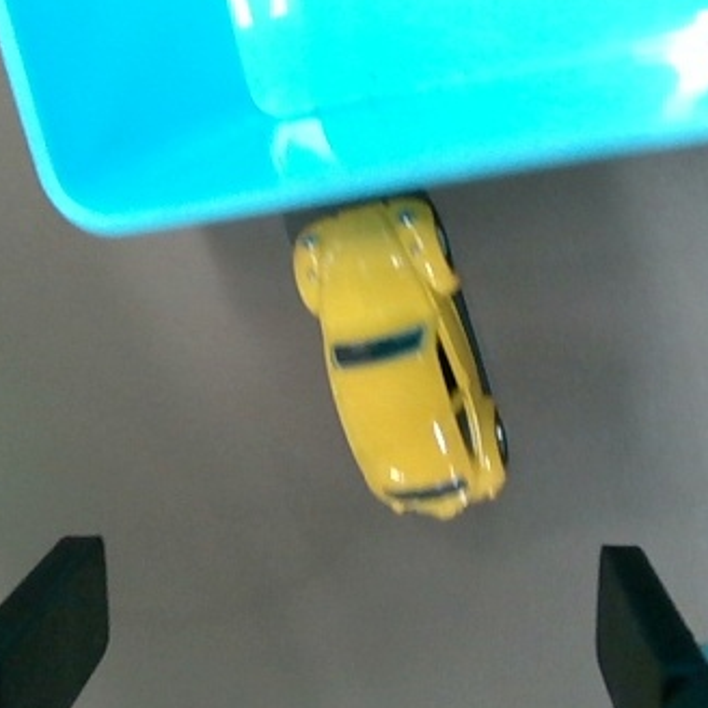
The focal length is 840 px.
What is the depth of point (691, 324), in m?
0.260
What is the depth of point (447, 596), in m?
0.306
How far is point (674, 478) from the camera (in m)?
0.277
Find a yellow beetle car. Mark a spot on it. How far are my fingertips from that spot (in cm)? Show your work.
Where the fingertips would meet: at (353, 591), depth ≈ 16.4 cm
Yellow beetle car: at (378, 281), depth ≈ 24.8 cm
Ahead = object depth - fingertip depth = 24.8 - 16.4 = 8.4 cm
Right of the fingertips ≈ 0.2 cm
Down from the fingertips ≈ -6.0 cm
Straight-line distance = √(ahead² + right² + down²) = √(8.4² + 0.2² + (-6.0)²) = 10.3 cm
